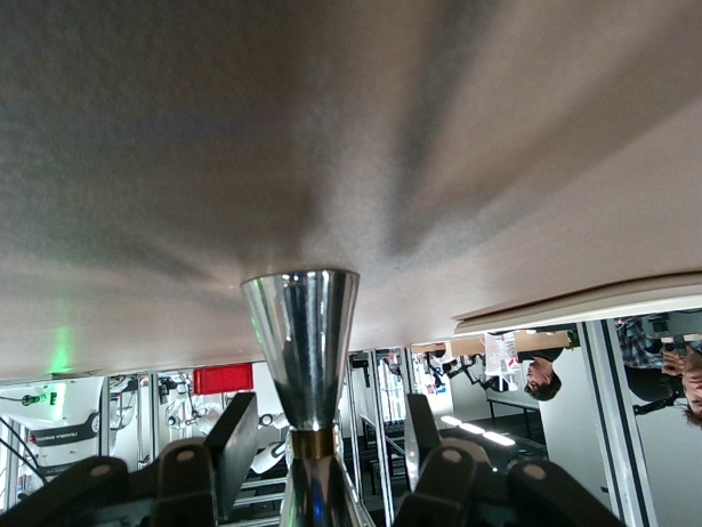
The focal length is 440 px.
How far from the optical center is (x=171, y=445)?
0.119 metres

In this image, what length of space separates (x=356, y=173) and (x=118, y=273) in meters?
0.080

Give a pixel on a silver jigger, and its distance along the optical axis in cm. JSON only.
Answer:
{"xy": [299, 329], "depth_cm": 13.7}

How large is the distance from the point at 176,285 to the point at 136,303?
37mm

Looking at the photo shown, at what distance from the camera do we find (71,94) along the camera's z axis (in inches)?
1.73

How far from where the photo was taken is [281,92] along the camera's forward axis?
47 mm

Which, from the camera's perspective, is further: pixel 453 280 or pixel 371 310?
pixel 371 310

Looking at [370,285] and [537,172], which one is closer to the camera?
[537,172]

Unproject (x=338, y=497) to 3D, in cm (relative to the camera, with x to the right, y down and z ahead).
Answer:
(-0.4, 7.1, 13.3)

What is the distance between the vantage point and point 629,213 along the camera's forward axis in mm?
108

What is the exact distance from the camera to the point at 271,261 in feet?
0.394

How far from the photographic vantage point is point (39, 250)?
0.090 m

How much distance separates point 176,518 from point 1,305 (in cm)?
10.1

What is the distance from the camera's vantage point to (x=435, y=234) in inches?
4.28

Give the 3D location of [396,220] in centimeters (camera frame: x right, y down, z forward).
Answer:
(1.0, -0.9, 9.5)

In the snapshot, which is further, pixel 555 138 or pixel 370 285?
pixel 370 285

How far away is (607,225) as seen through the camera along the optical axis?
11.7 centimetres
